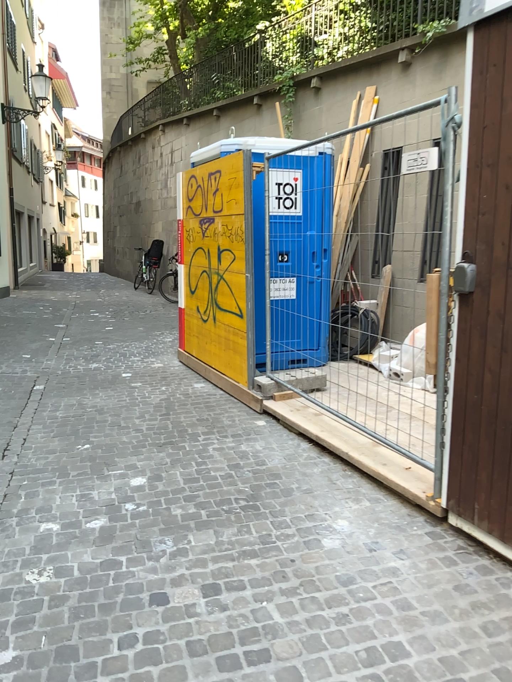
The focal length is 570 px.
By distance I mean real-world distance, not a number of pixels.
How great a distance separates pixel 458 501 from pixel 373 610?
76 cm

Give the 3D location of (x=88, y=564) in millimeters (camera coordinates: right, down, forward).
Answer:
(-761, 1018, 2557)

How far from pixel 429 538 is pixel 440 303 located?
113 cm

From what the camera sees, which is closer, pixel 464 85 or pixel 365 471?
pixel 464 85

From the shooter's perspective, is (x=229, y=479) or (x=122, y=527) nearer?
(x=122, y=527)

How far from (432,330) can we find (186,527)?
5.16 feet

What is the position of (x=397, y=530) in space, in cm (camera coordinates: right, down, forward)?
(70, 95, 283)

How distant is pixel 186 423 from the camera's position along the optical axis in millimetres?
4414

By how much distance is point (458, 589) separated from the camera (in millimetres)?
2359

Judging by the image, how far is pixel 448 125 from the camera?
2.55 metres

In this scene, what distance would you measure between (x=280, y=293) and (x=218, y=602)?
293cm

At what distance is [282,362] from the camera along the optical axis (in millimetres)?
4926

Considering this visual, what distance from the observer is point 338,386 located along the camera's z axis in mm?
4902

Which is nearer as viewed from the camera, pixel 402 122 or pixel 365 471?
pixel 402 122

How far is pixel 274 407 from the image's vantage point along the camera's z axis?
4449mm

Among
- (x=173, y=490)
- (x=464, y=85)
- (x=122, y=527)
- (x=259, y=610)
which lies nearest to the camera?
(x=259, y=610)

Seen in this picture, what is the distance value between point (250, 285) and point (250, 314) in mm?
246

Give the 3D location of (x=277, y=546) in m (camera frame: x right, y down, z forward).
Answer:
(0.10, 0.99, 2.70)

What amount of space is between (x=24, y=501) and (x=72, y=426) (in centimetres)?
120

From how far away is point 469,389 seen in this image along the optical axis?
8.43 feet

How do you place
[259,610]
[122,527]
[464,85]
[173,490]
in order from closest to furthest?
1. [259,610]
2. [464,85]
3. [122,527]
4. [173,490]

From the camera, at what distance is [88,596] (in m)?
2.33

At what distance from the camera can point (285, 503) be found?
3.13 metres
